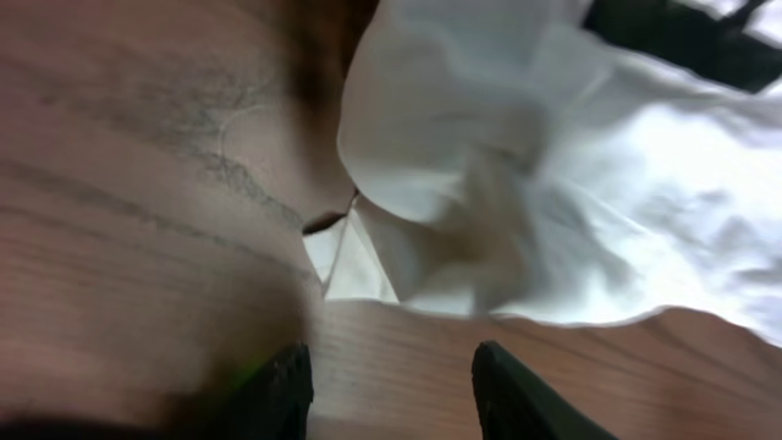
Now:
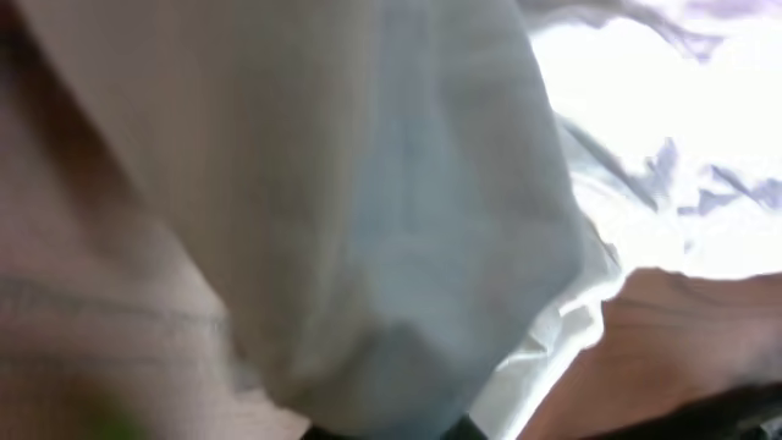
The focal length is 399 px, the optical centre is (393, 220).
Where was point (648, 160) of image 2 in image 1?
[724, 221]
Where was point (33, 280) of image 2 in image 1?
[300, 216]
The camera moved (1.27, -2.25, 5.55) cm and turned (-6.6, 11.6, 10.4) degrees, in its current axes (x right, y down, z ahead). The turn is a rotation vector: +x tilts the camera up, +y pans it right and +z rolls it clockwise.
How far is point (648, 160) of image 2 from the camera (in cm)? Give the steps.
Same point in image 1: (724, 221)
Lens distortion: small
Corrected for the turn = (724, 221) rotated by (6.6, -11.6, -10.4) degrees = (601, 131)
Parallax in x = 601 - 648 = -47 px
Pixels from centre = 601 - 393 = 208 px
Depth = (focal length × move right - pixels from centre × move ahead) / parallax = (399 × 1.27 - 208 × 5.55) / (-47) = (506.73 - 1154.4) / (-47) = -647.67 / (-47) = 13.8 cm
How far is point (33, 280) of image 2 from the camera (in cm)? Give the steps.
Same point in image 1: (300, 216)
Lens distortion: small
Corrected for the turn = (300, 216) rotated by (6.6, -11.6, -10.4) degrees = (205, 194)
Parallax in x = 205 - 33 = 172 px
Pixels from centre = 205 - 393 = -188 px
Depth = (focal length × move right - pixels from centre × move ahead) / parallax = (399 × 1.27 - (-188) × 5.55) / 172 = (506.73 - (-1043.4)) / 172 = 1550.13 / 172 = 9.0 cm
